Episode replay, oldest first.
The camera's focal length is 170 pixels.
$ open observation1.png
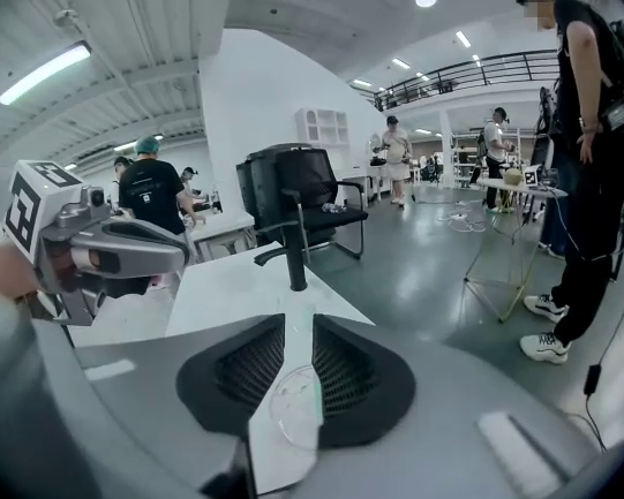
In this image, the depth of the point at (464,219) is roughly 1.88 m.
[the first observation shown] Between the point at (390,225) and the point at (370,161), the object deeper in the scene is the point at (370,161).
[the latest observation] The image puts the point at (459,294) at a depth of 0.90 m.
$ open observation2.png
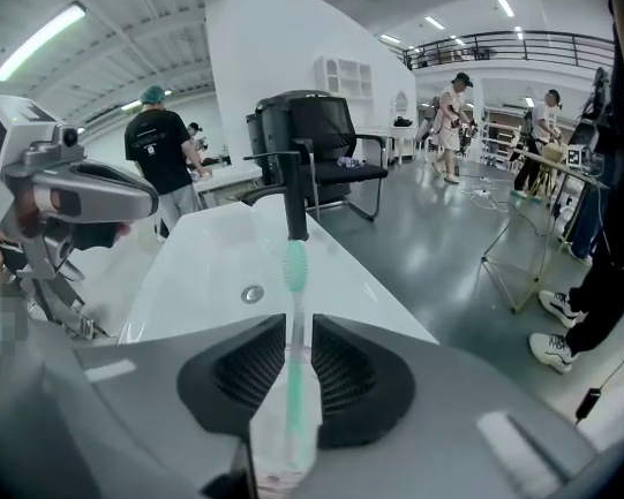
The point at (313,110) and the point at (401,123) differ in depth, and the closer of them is the point at (313,110).
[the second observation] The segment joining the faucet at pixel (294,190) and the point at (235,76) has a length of 1.87 m.
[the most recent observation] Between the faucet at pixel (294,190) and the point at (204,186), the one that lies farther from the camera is the point at (204,186).
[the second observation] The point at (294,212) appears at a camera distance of 0.33 m.
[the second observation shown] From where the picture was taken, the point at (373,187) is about 1.94 m away.
